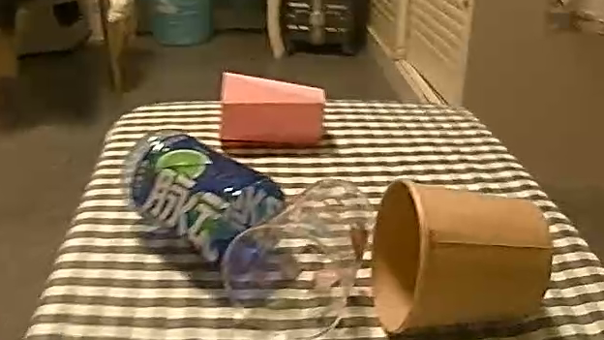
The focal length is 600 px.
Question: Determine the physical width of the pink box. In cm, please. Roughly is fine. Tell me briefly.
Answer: Somewhere near 6 cm.

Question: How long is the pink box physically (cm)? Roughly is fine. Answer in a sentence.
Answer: It measures roughly 9 cm.

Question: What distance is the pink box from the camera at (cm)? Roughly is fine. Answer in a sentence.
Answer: It's roughly 52 cm from the lens.

